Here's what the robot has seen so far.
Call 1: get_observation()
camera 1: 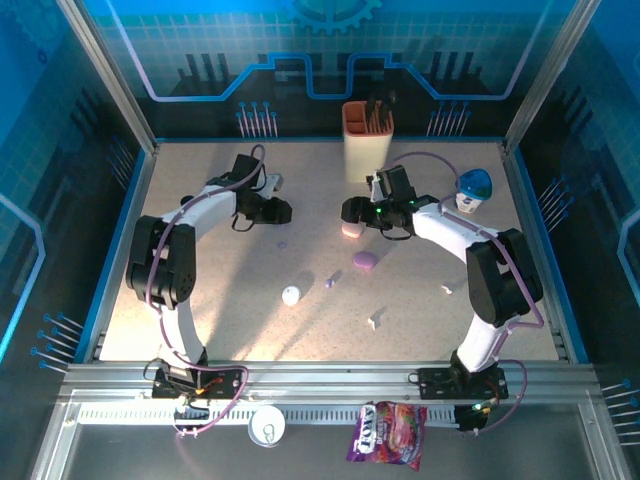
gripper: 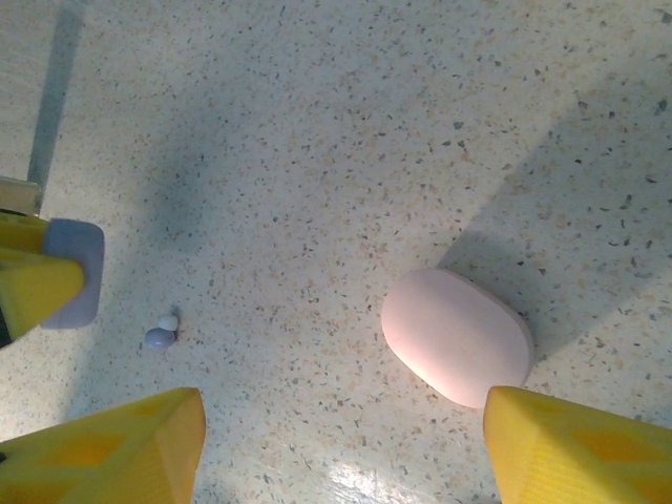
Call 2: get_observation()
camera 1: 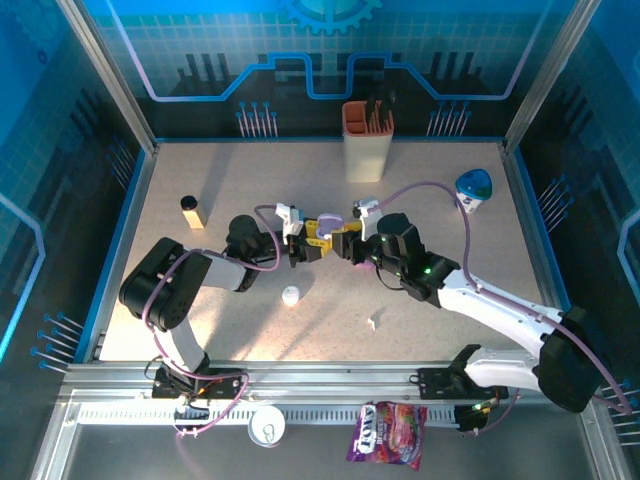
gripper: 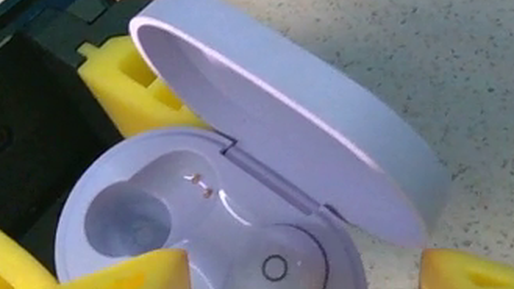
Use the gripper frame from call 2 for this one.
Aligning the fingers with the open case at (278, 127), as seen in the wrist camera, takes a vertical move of 1.1 cm up.
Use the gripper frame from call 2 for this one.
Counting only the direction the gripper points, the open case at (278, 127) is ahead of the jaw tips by 2.6 cm.
